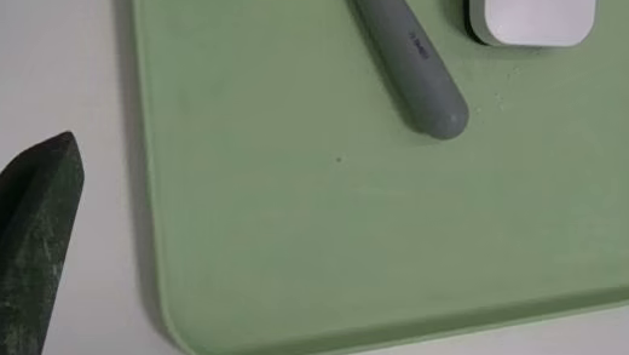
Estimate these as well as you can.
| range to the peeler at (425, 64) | 35.4 cm |
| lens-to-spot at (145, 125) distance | 33.0 cm |
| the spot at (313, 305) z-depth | 35.5 cm |
